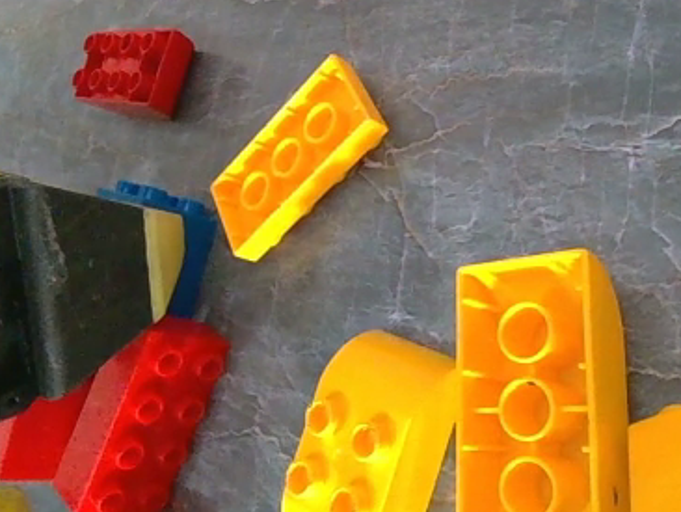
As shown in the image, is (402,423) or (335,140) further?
(335,140)

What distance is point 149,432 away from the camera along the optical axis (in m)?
0.23

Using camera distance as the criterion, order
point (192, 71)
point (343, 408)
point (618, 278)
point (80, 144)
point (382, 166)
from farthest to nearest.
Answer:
1. point (80, 144)
2. point (192, 71)
3. point (382, 166)
4. point (343, 408)
5. point (618, 278)

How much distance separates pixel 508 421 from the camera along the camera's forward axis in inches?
5.92

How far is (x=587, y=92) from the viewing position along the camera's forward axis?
0.18 meters

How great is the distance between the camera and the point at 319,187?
22.3 centimetres

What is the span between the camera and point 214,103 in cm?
28.7

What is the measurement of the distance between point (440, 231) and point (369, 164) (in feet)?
0.12

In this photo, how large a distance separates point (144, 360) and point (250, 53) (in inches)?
4.85

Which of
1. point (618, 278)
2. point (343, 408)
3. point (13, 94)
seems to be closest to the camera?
point (618, 278)

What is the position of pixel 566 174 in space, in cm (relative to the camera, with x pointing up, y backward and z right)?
(2.0, -17.7, 5.6)

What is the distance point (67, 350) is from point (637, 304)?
149mm

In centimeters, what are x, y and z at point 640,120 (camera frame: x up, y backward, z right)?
(3.2, -16.7, 7.1)

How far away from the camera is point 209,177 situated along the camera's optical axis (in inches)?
10.94

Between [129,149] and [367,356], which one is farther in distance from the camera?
[129,149]

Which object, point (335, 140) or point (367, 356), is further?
point (335, 140)

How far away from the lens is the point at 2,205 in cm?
19.2

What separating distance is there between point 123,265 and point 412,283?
8.3 centimetres

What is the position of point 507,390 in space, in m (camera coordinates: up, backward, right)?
(-0.028, -0.153, 0.035)

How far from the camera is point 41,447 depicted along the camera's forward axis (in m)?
0.28

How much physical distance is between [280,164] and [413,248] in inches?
2.25

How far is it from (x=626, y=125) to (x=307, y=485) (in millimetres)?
117

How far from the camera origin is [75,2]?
39.5 cm
